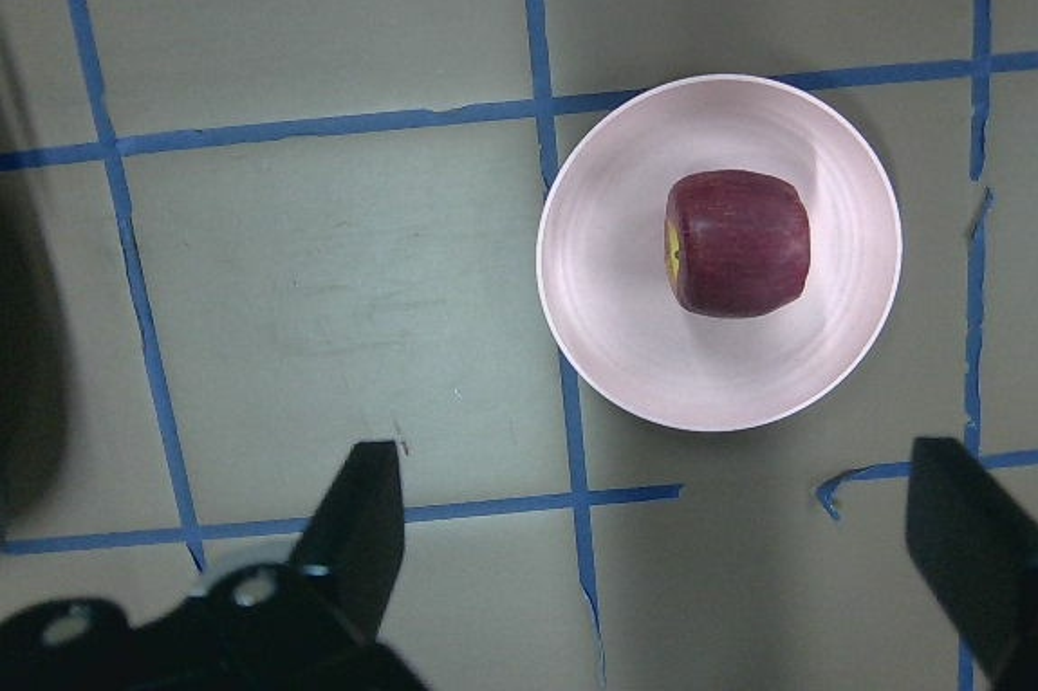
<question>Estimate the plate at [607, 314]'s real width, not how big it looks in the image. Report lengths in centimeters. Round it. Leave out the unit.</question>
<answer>20</answer>
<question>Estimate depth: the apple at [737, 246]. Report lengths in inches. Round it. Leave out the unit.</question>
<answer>16</answer>
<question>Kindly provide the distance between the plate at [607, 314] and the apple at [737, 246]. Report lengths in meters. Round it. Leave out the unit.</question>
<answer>0.11</answer>
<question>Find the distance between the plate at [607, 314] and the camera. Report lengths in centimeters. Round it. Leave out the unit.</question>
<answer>48</answer>
